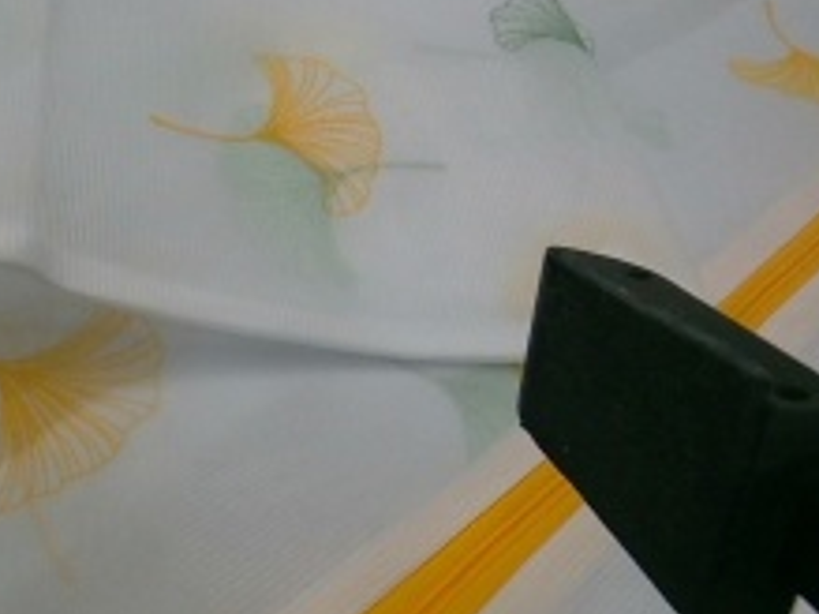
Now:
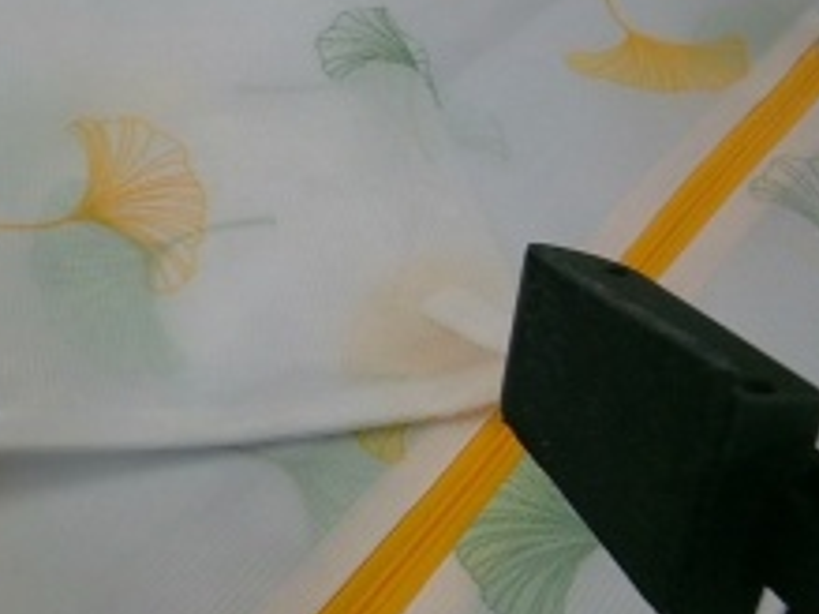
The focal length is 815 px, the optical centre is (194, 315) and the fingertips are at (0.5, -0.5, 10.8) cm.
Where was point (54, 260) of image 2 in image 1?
[239, 170]
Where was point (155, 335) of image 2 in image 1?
[328, 250]
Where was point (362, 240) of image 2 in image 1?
[530, 196]
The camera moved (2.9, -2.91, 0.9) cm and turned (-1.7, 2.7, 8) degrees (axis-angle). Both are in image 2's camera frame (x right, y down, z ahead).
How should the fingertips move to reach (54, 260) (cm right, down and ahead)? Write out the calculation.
In image 1: (239, 170)
Lens distortion: small
With the camera's turn undone = (239, 170) rotated by (1.7, -2.7, -8) degrees = (178, 143)
Shift in x = 178 - 54 = 124 px
Pixels from centre = 178 - 194 = -16 px
Depth = (focal length * move right - pixels from centre * move ahead) / shift = (815 * 2.9 - (-16) * 0.9) / 124 = (2363.5 - (-14.4)) / 124 = 2377.9 / 124 = 19.2 cm
Right of the camera = (x - centre x) * depth / focal length = (54 - 194) * 19.2 / 815 = -3.3 cm
Down from the camera = (y - centre y) * depth / focal length = (260 - 315) * 19.2 / 815 = -1.3 cm
From the fingertips = (right, down, depth) - fingertips = (-3.3, -1.3, 19.2) - (0.5, -0.5, 10.8) = (-3.8, -0.8, 8.4) cm
Would the fingertips close on that exact spot? no
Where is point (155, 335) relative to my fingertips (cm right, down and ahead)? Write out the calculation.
In image 1: (328, 250)
Lens distortion: small
With the camera's turn undone = (328, 250) rotated by (1.7, -2.7, -8) degrees = (277, 211)
Shift in y = 211 - 335 = -124 px
Pixels from centre = 211 - 315 = -104 px
Depth = (focal length * move down - pixels from centre * move ahead) / shift = (815 * (-2.91) - (-104) * 0.9) / (-124) = (-2371.65 - (-93.6)) / (-124) = -2278.05 / (-124) = 18.4 cm
Right of the camera = (x - centre x) * depth / focal length = (155 - 194) * 18.4 / 815 = -0.9 cm
Down from the camera = (y - centre y) * depth / focal length = (335 - 315) * 18.4 / 815 = 0.5 cm
From the fingertips = (right, down, depth) - fingertips = (-0.9, 0.5, 18.4) - (0.5, -0.5, 10.8) = (-1.4, 1.0, 7.6) cm
Would the fingertips close on that exact spot? no
